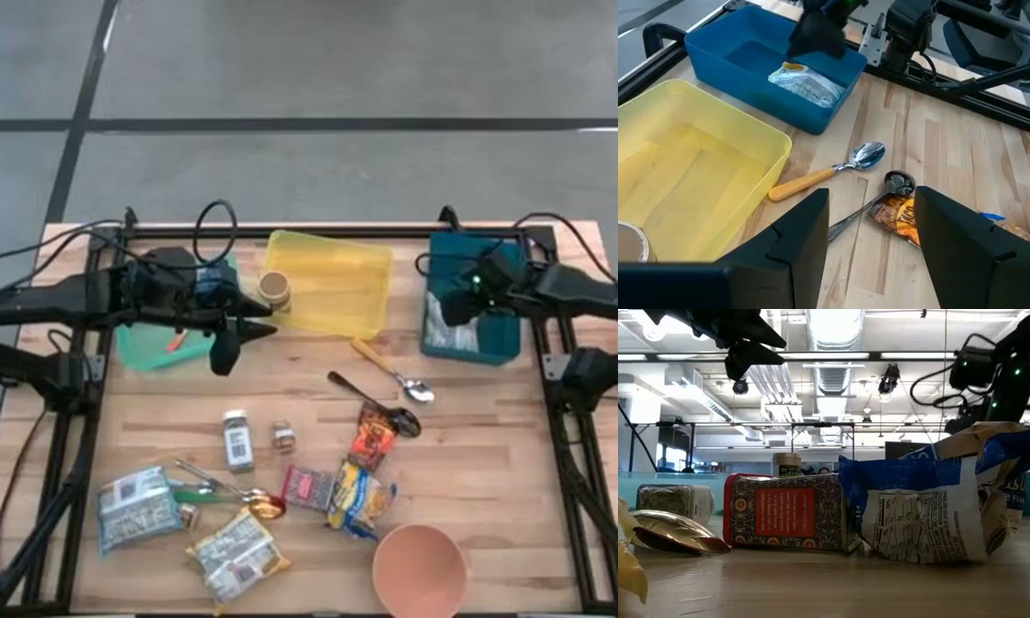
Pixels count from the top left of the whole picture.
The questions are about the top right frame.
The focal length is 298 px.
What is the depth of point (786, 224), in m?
0.075
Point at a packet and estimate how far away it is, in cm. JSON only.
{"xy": [807, 83], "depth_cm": 46.7}
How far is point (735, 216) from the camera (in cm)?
31.3
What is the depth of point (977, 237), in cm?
6.8
